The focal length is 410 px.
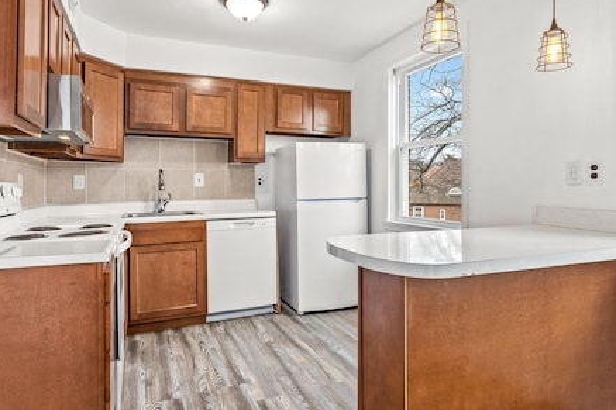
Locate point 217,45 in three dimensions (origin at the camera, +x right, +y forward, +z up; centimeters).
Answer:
(-79, 359, 140)

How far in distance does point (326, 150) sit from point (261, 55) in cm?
108

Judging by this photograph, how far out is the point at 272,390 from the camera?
224 cm

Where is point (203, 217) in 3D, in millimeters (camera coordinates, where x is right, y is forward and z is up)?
(-830, 3306, -97)

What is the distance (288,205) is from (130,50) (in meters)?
1.82

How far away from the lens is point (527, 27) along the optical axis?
2.19 m

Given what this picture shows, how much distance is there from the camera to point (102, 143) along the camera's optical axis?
313cm

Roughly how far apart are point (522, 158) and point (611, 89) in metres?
0.55

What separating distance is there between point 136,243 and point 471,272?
8.52 ft

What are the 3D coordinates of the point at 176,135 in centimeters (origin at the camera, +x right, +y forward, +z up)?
(-113, 355, 60)

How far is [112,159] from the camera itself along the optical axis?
128 inches

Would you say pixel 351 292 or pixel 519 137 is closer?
pixel 519 137

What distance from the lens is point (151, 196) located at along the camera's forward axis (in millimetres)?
3690

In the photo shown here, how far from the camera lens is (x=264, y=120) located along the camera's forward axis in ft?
12.3

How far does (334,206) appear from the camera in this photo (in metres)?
3.63

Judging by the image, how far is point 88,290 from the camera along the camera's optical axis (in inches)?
57.2

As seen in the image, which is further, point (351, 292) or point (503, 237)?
point (351, 292)

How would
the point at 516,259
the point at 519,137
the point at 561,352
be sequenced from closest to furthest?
1. the point at 516,259
2. the point at 561,352
3. the point at 519,137

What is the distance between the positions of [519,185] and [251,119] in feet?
7.57

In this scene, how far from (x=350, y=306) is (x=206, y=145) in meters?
1.99

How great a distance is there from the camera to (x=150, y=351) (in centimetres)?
281

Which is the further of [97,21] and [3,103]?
[97,21]

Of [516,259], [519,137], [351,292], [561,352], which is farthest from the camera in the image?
[351,292]
